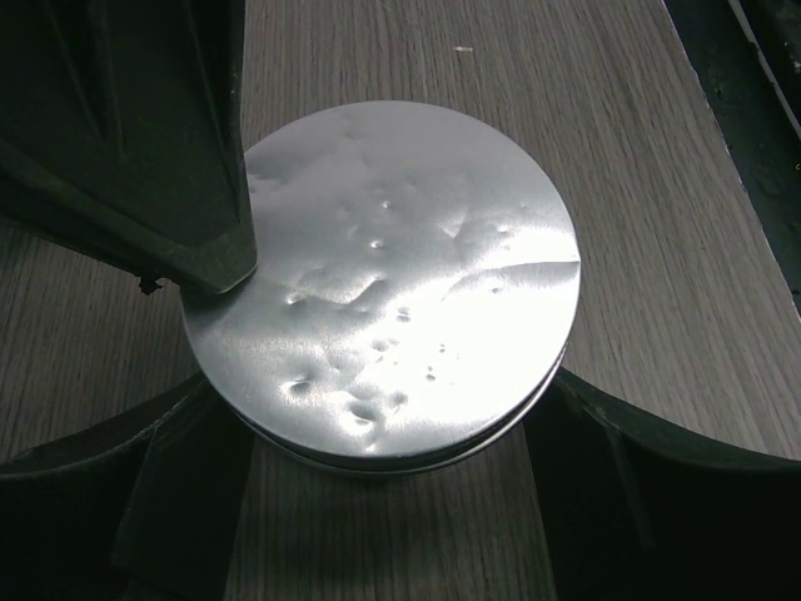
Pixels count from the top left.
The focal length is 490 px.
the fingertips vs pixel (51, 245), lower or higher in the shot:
lower
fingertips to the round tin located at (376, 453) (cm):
6
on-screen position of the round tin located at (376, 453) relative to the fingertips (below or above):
below
